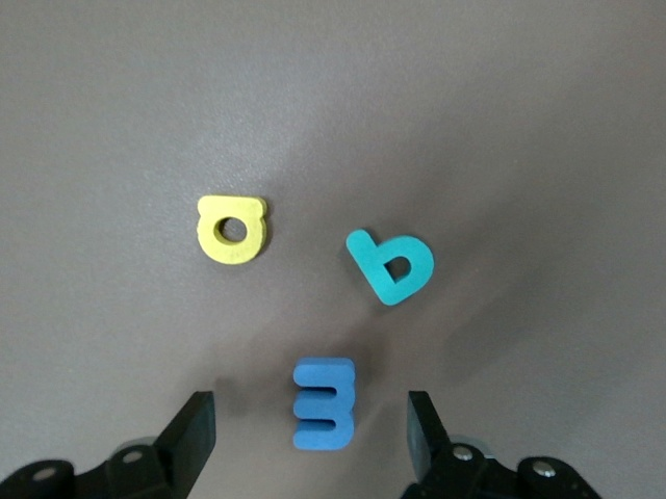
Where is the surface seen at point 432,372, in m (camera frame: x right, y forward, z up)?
(0.039, 0.162, -0.048)

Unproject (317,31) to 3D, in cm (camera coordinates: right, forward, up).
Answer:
(-0.7, 14.4, 8.0)

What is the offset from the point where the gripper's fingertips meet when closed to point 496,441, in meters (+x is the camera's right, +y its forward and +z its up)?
(0.077, 0.002, -0.016)

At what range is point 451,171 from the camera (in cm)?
15.1

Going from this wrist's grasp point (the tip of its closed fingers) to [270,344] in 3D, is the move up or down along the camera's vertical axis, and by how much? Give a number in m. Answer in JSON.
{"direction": "up", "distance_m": 0.026}

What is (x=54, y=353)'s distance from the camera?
0.160 metres

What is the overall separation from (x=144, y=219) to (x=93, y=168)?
0.086 ft

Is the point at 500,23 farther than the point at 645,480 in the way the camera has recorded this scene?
No

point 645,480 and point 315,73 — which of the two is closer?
point 315,73

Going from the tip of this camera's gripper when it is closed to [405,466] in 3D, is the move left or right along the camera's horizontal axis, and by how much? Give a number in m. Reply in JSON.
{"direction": "right", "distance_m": 0.039}

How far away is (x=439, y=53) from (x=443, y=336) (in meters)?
0.107

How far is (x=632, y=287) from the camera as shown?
15.8 cm

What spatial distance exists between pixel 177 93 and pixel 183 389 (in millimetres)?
115

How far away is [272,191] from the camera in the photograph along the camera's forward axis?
0.152 metres

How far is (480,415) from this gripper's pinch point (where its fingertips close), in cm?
7.0

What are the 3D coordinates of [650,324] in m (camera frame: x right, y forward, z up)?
(0.126, 0.160, -0.028)

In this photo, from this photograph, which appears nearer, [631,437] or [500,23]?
[500,23]

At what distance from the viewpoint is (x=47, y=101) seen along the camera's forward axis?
146mm

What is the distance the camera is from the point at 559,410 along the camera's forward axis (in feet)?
0.540

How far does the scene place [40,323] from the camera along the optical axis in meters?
0.158

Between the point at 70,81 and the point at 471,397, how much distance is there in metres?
0.195

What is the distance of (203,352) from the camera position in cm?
16.0

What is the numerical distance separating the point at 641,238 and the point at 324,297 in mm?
125

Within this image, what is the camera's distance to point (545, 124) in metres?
0.149

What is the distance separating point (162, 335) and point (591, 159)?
0.179 metres
